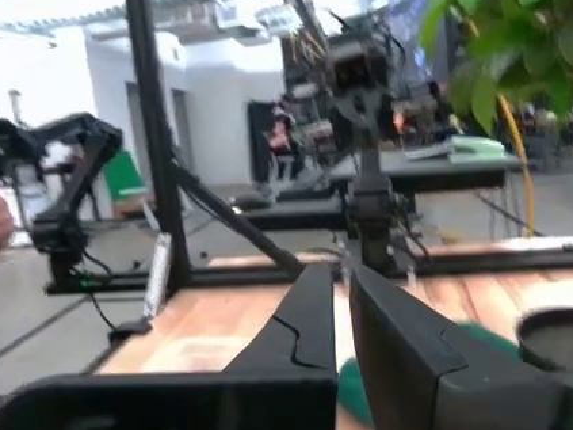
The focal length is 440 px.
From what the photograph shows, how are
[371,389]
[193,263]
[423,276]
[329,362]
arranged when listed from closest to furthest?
1. [329,362]
2. [371,389]
3. [423,276]
4. [193,263]

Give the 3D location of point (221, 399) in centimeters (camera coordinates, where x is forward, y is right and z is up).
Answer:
(3.7, -0.5, -1.5)

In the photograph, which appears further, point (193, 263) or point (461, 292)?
point (193, 263)

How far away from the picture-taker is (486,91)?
260mm

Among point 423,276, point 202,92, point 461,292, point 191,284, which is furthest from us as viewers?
point 202,92

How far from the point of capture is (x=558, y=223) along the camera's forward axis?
316.5cm

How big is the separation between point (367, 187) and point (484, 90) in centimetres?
46.7

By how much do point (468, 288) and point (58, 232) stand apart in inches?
28.84

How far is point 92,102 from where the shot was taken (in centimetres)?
489.4

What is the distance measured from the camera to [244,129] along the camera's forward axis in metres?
5.030

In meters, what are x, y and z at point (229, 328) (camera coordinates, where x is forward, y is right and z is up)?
(0.634, -0.081, -0.162)

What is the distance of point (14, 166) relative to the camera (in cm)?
73.0

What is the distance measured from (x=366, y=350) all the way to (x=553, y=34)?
21.0 cm

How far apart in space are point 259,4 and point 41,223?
465.1 centimetres

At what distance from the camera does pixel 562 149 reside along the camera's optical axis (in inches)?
181.92

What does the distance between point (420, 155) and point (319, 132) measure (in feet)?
2.304

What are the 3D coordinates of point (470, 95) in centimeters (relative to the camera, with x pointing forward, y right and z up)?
(27.5, 11.7, 7.5)

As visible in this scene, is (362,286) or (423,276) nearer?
(362,286)

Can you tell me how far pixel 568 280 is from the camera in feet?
2.174

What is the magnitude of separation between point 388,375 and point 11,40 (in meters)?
5.891

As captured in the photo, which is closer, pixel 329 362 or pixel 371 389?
pixel 329 362

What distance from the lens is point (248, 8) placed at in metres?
4.850

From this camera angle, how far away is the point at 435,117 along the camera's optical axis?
20.05 inches
